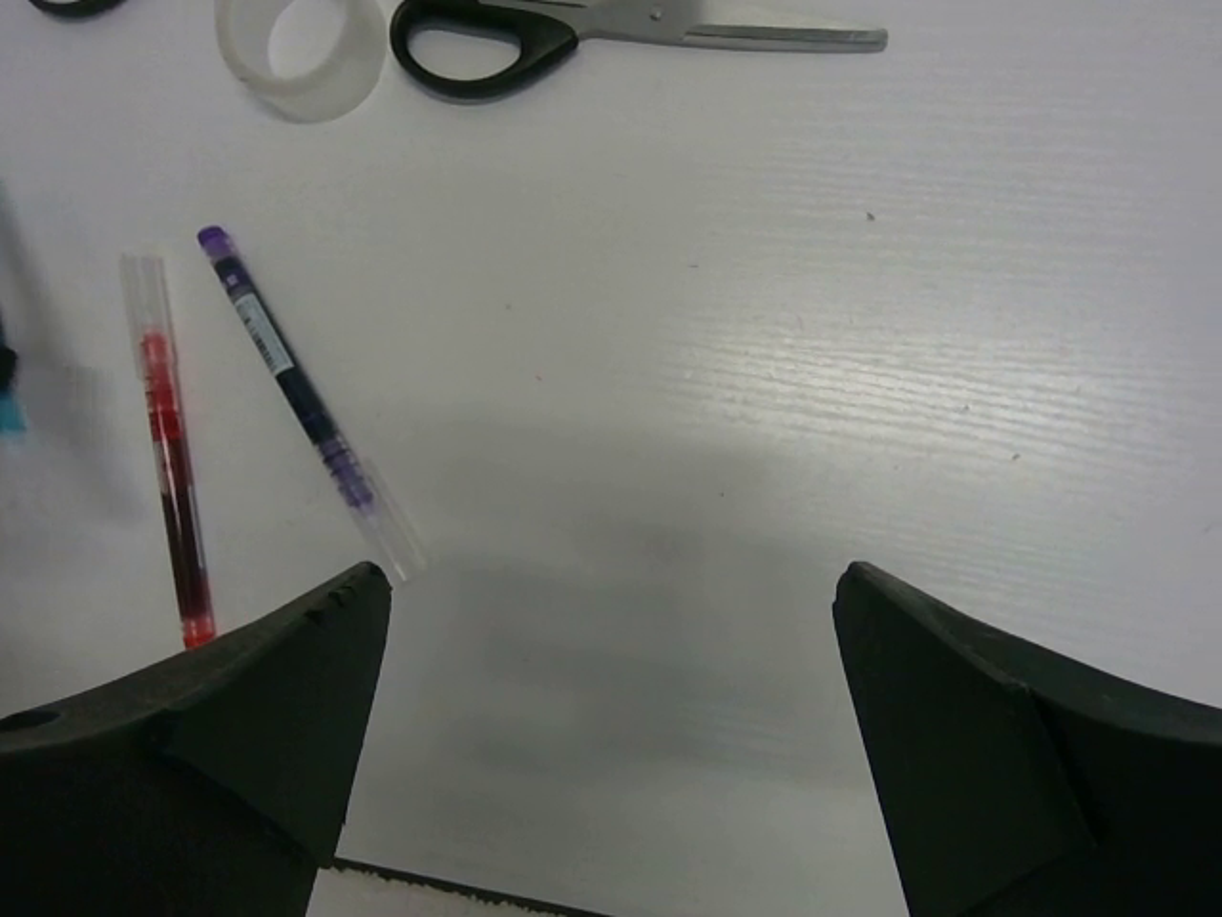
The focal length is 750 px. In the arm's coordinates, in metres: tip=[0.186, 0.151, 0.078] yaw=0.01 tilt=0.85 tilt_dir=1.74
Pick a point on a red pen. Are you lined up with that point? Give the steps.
Red pen: at (142, 272)
Where the gripper would land if lowered vertically: (663, 534)
Gap right in the picture: about -0.186 m
Gap up in the picture: about 0.092 m
Picture right, in the arm's axes = (cos(yaw), sin(yaw)) = (cos(0.01), sin(0.01)) = (1.000, 0.010)
Picture up, in the arm's axes = (-sin(yaw), cos(yaw)) = (-0.010, 1.000)
Move = gap right * picture right + gap up * picture up = -0.186 * (1.000, 0.010) + 0.092 * (-0.010, 1.000) = (-0.187, 0.090) m
New position = tip + move = (0.186, 0.151) + (-0.187, 0.090) = (-0.001, 0.241) m
Distance to move = sqrt((-0.187)^2 + 0.090^2) = 0.208 m
Lined up (within 0.02 m)? 0.208 >= 0.02, so no
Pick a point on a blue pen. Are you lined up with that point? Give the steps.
Blue pen: at (379, 524)
Where the gripper would land if lowered vertically: (663, 534)
Gap right in the picture: about -0.097 m
Gap up in the picture: about 0.002 m
Picture right, in the arm's axes = (cos(yaw), sin(yaw)) = (cos(0.01), sin(0.01)) = (1.000, 0.010)
Picture up, in the arm's axes = (-sin(yaw), cos(yaw)) = (-0.010, 1.000)
Move = gap right * picture right + gap up * picture up = -0.097 * (1.000, 0.010) + 0.002 * (-0.010, 1.000) = (-0.097, 0.001) m
New position = tip + move = (0.186, 0.151) + (-0.097, 0.001) = (0.089, 0.152) m
Distance to move = sqrt((-0.097)^2 + 0.001^2) = 0.097 m
Lined up (within 0.02 m)? 0.097 >= 0.02, so no
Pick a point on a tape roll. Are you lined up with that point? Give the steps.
Tape roll: at (325, 94)
Where the gripper would land if lowered vertically: (663, 534)
Gap right in the picture: about -0.114 m
Gap up in the picture: about 0.149 m
Picture right, in the arm's axes = (cos(yaw), sin(yaw)) = (cos(0.01), sin(0.01)) = (1.000, 0.010)
Picture up, in the arm's axes = (-sin(yaw), cos(yaw)) = (-0.010, 1.000)
Move = gap right * picture right + gap up * picture up = -0.114 * (1.000, 0.010) + 0.149 * (-0.010, 1.000) = (-0.115, 0.148) m
New position = tip + move = (0.186, 0.151) + (-0.115, 0.148) = (0.071, 0.299) m
Distance to move = sqrt((-0.115)^2 + 0.148^2) = 0.187 m
Lined up (within 0.02 m)? 0.187 >= 0.02, so no
